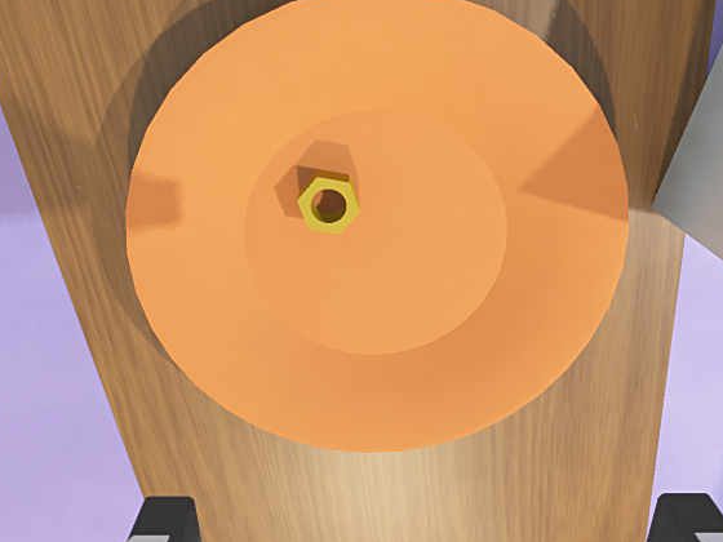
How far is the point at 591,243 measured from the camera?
216 mm

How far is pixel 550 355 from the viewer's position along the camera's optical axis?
0.769 feet

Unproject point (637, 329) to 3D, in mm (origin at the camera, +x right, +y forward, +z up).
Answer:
(114, 251, -24)

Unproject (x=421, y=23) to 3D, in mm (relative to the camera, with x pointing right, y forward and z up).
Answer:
(18, 183, 75)

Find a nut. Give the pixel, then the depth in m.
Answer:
(328, 218), 0.217 m

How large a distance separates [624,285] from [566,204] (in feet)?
0.173

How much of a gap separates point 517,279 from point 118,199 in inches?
6.01

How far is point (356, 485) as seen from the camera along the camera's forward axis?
11.21 inches

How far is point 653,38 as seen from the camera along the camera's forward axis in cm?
20.3

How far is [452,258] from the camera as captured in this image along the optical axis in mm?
231

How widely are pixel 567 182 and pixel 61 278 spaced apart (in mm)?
194

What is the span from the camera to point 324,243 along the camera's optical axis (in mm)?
227

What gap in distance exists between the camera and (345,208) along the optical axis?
0.216 m

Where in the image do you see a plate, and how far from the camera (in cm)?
(430, 245), 22.8 cm

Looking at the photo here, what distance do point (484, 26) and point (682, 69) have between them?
0.076 metres

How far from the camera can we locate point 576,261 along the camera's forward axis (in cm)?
22.1
